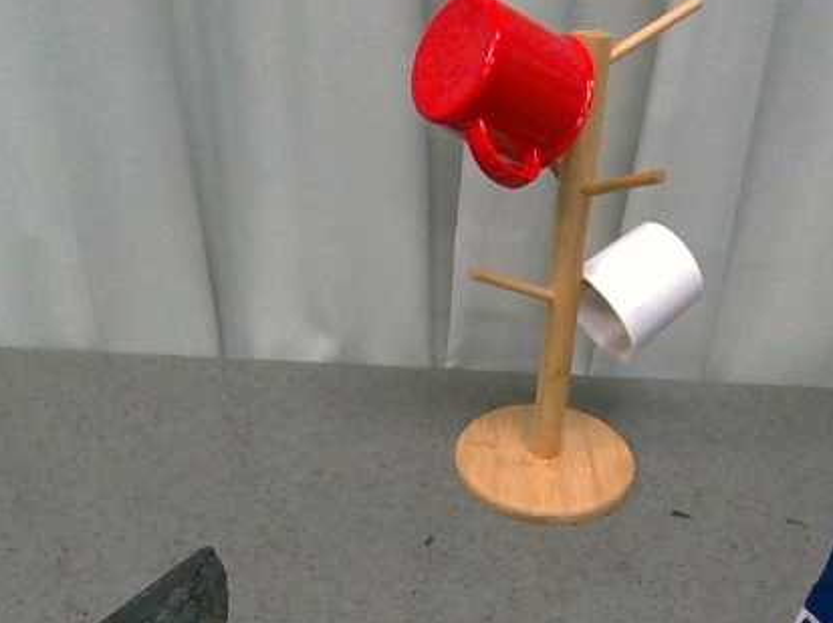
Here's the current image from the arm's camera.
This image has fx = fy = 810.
- Along the line the hand is pointing, how far ahead of the fingertips does the red mug seen at (505, 81) lie in inches? Reply in plain English.
- It's 13.2 in.
- In the tool frame, what's the up-or-down component of the offset to the red mug seen at (505, 81) from the tool axis in inches? Reply in plain English.
- Shift 0.8 in up to line up.
